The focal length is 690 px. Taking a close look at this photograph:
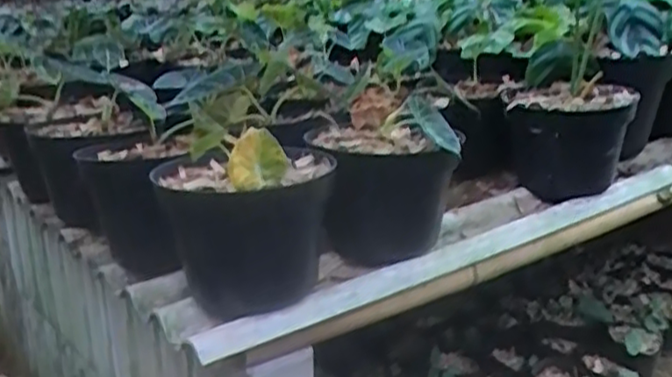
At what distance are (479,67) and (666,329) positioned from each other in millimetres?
579

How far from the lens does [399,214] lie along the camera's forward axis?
728 millimetres

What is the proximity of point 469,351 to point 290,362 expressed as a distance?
574 millimetres

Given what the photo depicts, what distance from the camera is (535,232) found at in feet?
2.602

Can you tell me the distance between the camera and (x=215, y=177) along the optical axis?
2.097 ft

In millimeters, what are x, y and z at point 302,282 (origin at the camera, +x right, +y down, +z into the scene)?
(-33, 92, 668)

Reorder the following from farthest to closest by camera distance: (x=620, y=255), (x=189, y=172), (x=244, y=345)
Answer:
(x=620, y=255) → (x=189, y=172) → (x=244, y=345)

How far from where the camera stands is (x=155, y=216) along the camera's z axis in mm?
677

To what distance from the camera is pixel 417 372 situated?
3.549 feet

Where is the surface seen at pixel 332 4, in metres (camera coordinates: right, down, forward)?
(-0.008, -0.449, 1.679)

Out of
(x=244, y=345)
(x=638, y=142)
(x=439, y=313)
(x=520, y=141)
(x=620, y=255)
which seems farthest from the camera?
(x=620, y=255)

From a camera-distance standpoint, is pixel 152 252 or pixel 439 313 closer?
pixel 152 252

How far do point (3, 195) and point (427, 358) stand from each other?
73.7cm

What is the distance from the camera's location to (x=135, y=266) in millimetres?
736

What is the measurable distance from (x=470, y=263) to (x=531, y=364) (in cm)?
44.9

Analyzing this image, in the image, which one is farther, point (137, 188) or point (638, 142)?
point (638, 142)

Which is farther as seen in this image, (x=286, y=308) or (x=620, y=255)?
(x=620, y=255)

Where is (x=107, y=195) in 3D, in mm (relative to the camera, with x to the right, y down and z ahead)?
(-262, 9, 789)

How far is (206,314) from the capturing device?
0.637m

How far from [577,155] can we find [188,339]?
0.526m

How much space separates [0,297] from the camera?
136.6 centimetres

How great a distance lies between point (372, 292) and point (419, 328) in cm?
54.3

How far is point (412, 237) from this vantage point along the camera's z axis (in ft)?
2.474
